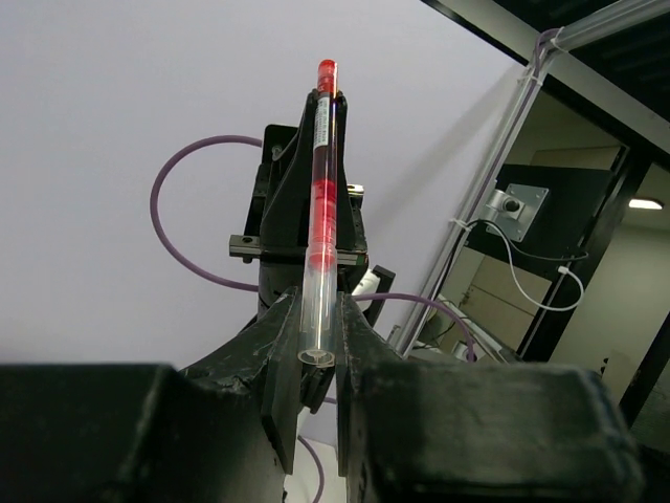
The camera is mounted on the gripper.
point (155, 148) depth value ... 68.3 centimeters.
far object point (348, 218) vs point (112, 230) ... Point (112, 230).
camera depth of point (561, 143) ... 376.5 centimeters.
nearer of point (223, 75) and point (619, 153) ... Point (223, 75).
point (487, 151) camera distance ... 79.5 centimeters.
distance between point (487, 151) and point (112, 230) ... 70.0 centimeters.
